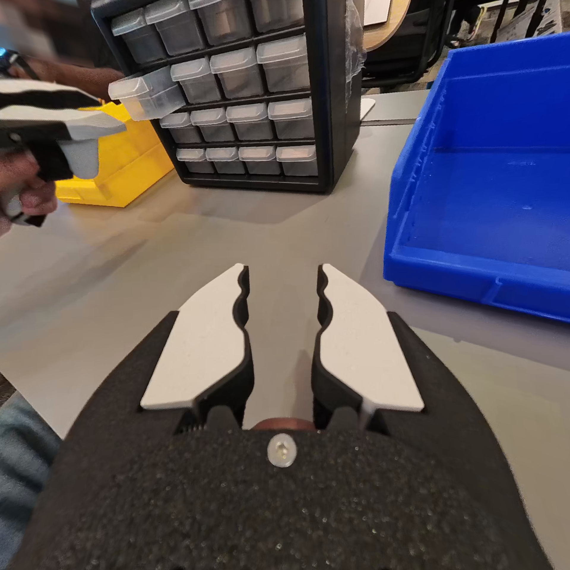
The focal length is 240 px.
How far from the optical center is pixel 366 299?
0.099m

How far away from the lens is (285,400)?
167mm

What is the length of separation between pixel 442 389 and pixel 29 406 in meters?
0.446

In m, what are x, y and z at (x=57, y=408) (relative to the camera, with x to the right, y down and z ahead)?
(-0.186, 0.101, 0.196)

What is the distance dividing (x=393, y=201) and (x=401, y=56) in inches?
72.81

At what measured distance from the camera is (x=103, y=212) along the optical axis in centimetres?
42.4

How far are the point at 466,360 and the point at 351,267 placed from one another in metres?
0.114

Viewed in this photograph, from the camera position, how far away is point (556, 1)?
1272 mm

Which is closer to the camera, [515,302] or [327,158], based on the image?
[515,302]

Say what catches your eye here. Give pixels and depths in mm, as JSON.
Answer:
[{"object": "yellow bin", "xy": [123, 172], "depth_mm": 396}, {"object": "large empty blue bin", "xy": [493, 185], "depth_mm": 264}, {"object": "black cabinet", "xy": [336, 101], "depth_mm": 261}]

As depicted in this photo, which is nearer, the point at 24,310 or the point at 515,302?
the point at 515,302

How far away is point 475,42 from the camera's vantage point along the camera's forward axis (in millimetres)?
3003

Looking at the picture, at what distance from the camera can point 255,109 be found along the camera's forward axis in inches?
10.92

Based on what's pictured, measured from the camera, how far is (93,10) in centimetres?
26.1

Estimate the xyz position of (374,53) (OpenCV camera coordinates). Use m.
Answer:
(0.525, -1.356, 1.403)

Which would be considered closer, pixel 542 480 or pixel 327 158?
pixel 542 480

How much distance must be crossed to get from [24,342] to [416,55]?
199.6 cm

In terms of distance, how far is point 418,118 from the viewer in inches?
6.87
